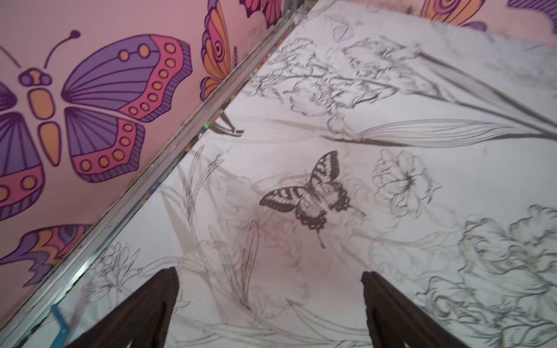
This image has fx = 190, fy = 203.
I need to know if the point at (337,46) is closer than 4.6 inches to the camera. No
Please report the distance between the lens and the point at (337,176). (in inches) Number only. 7.4
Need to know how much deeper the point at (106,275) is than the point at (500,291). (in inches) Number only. 1.0
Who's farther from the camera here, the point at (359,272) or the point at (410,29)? point at (410,29)
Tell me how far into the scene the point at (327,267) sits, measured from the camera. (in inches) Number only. 6.1
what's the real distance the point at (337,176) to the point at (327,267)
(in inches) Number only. 3.0
